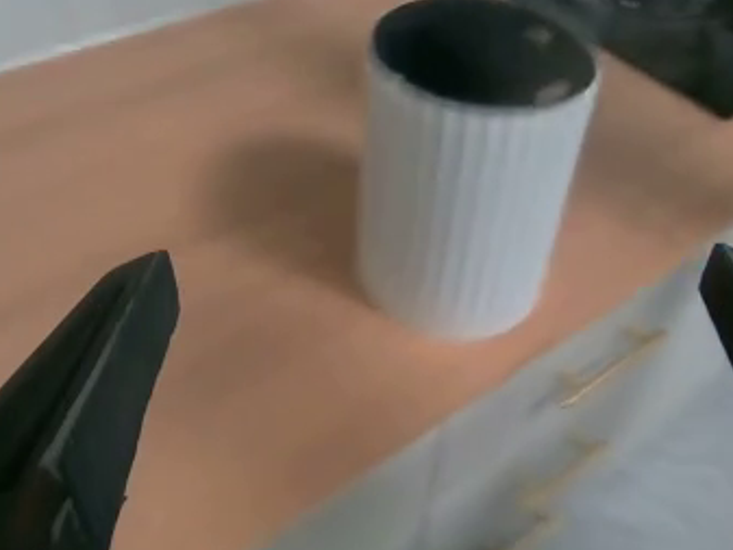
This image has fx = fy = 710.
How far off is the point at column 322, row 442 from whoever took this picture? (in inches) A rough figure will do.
18 in
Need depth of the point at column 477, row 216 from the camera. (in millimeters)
440 mm
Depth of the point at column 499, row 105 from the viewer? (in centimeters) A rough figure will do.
39 cm
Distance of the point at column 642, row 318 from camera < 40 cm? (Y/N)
N
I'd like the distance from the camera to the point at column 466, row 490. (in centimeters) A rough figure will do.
61 cm
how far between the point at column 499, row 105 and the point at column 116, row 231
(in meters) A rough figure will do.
0.34 m
